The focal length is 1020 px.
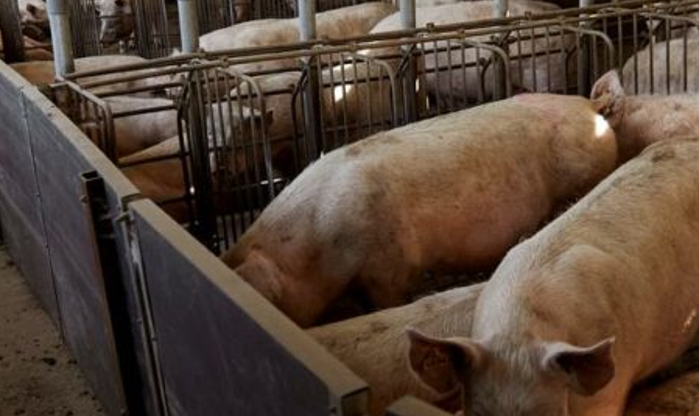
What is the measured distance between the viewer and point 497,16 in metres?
6.32

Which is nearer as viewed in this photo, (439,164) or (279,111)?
(439,164)

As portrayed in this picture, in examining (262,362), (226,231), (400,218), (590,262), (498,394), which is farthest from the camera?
(226,231)

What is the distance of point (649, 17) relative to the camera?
5729 millimetres

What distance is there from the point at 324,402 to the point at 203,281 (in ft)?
2.02

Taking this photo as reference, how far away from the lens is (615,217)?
362cm

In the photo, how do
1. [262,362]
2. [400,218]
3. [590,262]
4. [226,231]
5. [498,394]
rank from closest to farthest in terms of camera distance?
1. [262,362]
2. [498,394]
3. [590,262]
4. [400,218]
5. [226,231]

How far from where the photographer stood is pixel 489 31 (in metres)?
5.29

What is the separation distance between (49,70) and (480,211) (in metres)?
3.87

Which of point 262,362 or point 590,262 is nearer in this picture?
point 262,362

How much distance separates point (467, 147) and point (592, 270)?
1399mm

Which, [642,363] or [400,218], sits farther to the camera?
[400,218]

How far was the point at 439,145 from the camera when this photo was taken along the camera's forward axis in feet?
14.9

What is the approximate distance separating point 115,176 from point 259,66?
369 centimetres

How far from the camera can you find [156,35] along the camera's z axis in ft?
37.3

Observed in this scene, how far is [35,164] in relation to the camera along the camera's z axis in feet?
14.4

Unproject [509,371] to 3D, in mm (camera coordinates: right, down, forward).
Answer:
(432, 440, 2727)

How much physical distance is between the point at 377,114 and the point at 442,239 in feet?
5.97

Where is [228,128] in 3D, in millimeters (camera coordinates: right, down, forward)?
(-622, -412, 5317)

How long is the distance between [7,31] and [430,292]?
4.35m

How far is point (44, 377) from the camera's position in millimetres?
4808

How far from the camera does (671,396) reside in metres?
3.25

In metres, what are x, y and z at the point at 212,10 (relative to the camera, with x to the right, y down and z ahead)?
(-1.50, -2.17, 11.26)
